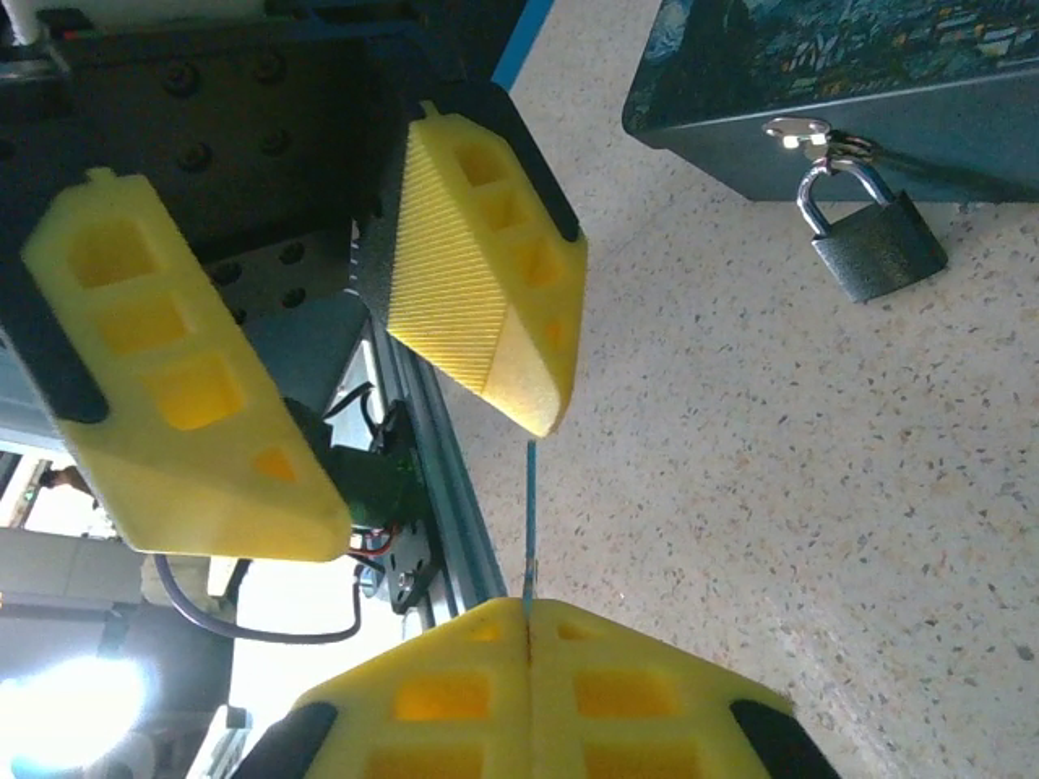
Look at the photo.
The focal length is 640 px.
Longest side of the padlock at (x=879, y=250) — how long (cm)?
5.0 centimetres
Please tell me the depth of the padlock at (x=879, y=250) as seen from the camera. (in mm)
206 millimetres
